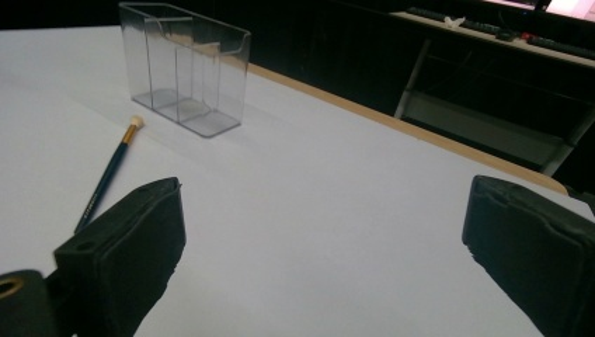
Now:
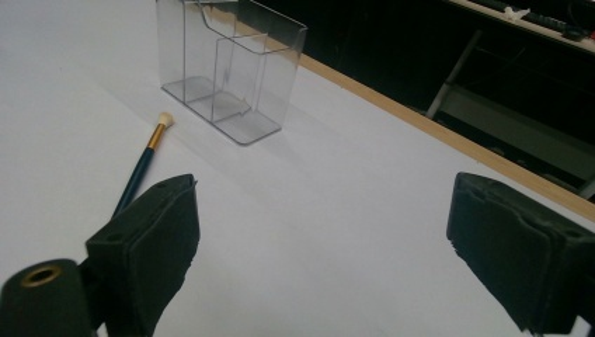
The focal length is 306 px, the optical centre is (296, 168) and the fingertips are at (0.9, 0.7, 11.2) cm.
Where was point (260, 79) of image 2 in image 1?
[215, 78]
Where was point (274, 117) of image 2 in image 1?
[233, 114]
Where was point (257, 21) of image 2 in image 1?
[210, 34]
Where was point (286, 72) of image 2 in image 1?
[239, 72]
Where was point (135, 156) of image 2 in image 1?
[110, 152]
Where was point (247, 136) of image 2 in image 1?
[210, 130]
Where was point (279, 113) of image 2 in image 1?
[238, 110]
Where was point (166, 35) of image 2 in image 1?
[132, 56]
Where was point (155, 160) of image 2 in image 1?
[129, 152]
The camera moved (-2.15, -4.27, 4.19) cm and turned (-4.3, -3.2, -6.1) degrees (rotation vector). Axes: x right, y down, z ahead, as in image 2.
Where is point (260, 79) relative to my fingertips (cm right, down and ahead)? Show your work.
Match in image 1: (215, 78)
Lens distortion: small
With the camera's turn undone = (215, 78) rotated by (4.3, 3.2, 6.1) degrees = (242, 46)
Parallax in y = 46 - 79 = -33 px
Pixels from centre = 46 - 168 = -122 px
Depth = (focal length · move down - pixels from centre · move ahead) / parallax = (306 · (-4.27) - (-122) · 4.19) / (-33) = (-1306.62 - (-511.18)) / (-33) = -795.44 / (-33) = 24.1 cm
Right of the camera = (x - centre x) · depth / focal length = (260 - 296) · 24.1 / 306 = -2.8 cm
Down from the camera = (y - centre y) · depth / focal length = (79 - 168) · 24.1 / 306 = -7.0 cm
From the fingertips = (right, down, depth) - fingertips = (-2.8, -7.0, 24.1) - (0.9, 0.7, 11.2) = (-3.7, -7.7, 12.9) cm
Between the fingers? no
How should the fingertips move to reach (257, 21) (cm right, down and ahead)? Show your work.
Match in image 1: (210, 34)
Lens distortion: small
With the camera's turn undone = (210, 34) rotated by (4.3, 3.2, 6.1) degrees = (242, 0)
Parallax in y = 0 - 21 = -21 px
Pixels from centre = 0 - 168 = -168 px
Depth = (focal length · move down - pixels from centre · move ahead) / parallax = (306 · (-4.27) - (-168) · 4.19) / (-21) = (-1306.62 - (-703.92)) / (-21) = -602.7 / (-21) = 28.7 cm
Right of the camera = (x - centre x) · depth / focal length = (257 - 296) · 28.7 / 306 = -3.7 cm
Down from the camera = (y - centre y) · depth / focal length = (21 - 168) · 28.7 / 306 = -13.8 cm
From the fingertips = (right, down, depth) - fingertips = (-3.7, -13.8, 28.7) - (0.9, 0.7, 11.2) = (-4.6, -14.5, 17.5) cm
Between the fingers? no
